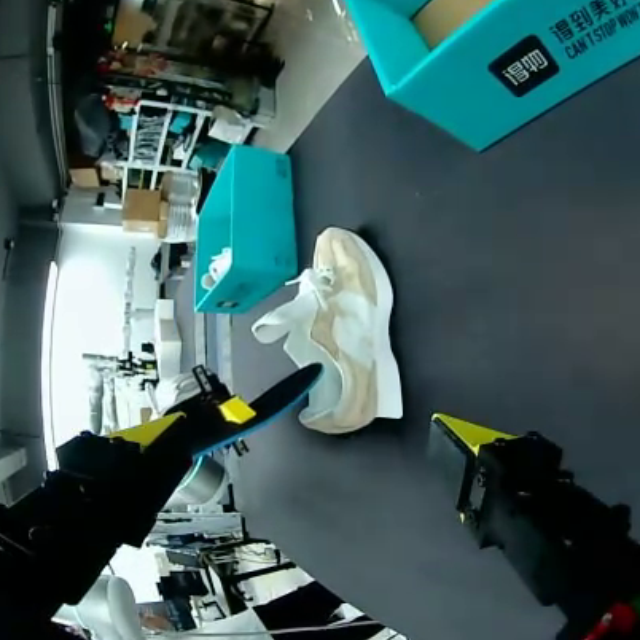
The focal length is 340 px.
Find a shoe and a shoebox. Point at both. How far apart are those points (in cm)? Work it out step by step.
Shoe: at (336, 327), depth ≈ 39.0 cm
Shoebox: at (464, 34), depth ≈ 16.8 cm
Difference in the image plane ≈ 24.0 cm
Depth difference = 39.0 - 16.8 = 22.2 cm
Distance = √(difference in the image plane² + depth difference²) = √(24.0² + 22.2²) = 32.7 cm
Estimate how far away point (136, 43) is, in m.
3.15
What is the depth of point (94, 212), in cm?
436.9
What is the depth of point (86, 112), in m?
2.38
